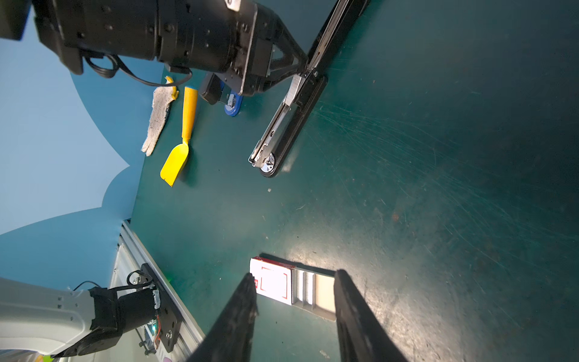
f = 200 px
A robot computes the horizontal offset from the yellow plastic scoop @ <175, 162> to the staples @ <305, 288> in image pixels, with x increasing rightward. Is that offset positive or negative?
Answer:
Positive.
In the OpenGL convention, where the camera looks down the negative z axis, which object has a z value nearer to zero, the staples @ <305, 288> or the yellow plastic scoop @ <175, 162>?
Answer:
The staples.
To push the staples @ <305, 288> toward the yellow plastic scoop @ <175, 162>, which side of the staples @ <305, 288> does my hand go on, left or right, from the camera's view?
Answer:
Right.
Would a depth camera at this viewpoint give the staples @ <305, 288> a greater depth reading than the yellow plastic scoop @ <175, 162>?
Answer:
No.
